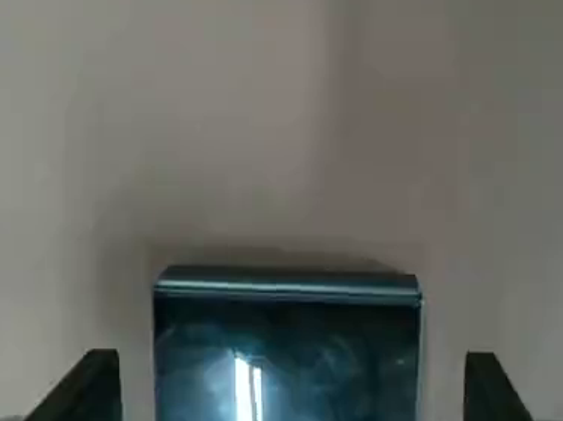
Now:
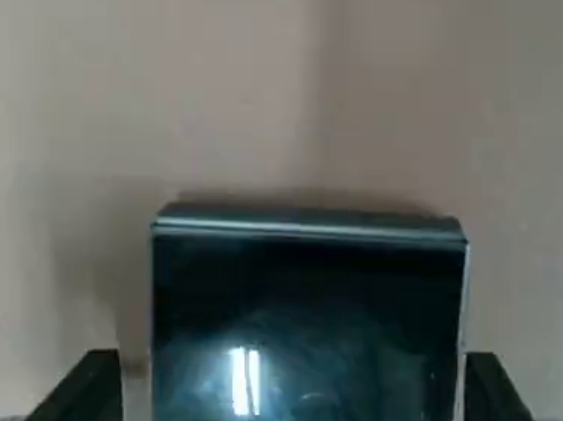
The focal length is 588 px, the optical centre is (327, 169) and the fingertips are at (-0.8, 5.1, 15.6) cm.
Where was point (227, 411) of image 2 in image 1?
out of view
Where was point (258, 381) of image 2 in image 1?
[247, 420]
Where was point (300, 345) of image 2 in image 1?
[282, 388]
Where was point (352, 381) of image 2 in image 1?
[327, 420]
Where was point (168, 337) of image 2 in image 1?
[169, 382]
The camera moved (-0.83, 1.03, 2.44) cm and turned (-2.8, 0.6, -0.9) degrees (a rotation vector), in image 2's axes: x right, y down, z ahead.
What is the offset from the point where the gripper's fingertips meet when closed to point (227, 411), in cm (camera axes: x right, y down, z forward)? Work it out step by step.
In image 1: out of view, so can't triangulate
Depth by eye ~ 13.9 cm
Right of the camera = (x - centre x) * depth / focal length = (227 - 327) * 13.9 / 588 = -2.4 cm
Down from the camera = (y - centre y) * depth / focal length = (411 - 169) * 13.9 / 588 = 5.7 cm
Offset = (right, down, depth) - fingertips = (-2.4, 5.7, 13.9) - (-0.8, 5.1, 15.6) = (-1.6, 0.6, -1.7) cm
Is that point where the fingertips would close? yes
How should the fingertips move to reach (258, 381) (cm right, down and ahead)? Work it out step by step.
In image 1: (247, 420)
Lens distortion: small
Corrected for the turn = (247, 420) rotated by (2.8, -0.6, 0.9) degrees = (239, 386)
Shift in x = 239 - 258 = -19 px
Pixels from centre = 239 - 327 = -88 px
Depth = (focal length * move right - pixels from centre * move ahead) / shift = (588 * (-0.83) - (-88) * 2.44) / (-19) = (-488.04 - (-214.72)) / (-19) = -273.32 / (-19) = 14.4 cm
Right of the camera = (x - centre x) * depth / focal length = (258 - 327) * 14.4 / 588 = -1.7 cm
Down from the camera = (y - centre y) * depth / focal length = (381 - 169) * 14.4 / 588 = 5.2 cm
Offset = (right, down, depth) - fingertips = (-1.7, 5.2, 14.4) - (-0.8, 5.1, 15.6) = (-0.9, 0.1, -1.2) cm
Is that point where the fingertips would close? yes
